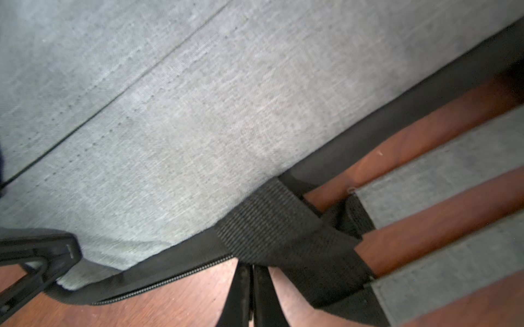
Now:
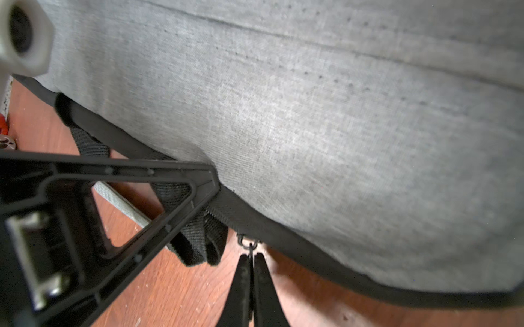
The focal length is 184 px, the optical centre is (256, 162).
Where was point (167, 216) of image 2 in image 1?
moved
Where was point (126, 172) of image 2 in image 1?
moved
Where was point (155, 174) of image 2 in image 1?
moved
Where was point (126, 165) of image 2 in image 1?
moved
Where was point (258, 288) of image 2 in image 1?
on the gripper
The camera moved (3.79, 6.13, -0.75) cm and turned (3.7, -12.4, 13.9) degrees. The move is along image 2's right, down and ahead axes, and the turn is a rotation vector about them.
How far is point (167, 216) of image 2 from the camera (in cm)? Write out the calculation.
Same point in image 1: it moved, so can't triangulate
Depth ≈ 8.3 cm
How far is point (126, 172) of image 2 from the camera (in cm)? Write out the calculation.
Same point in image 1: it moved, so can't triangulate
Depth ≈ 7.9 cm
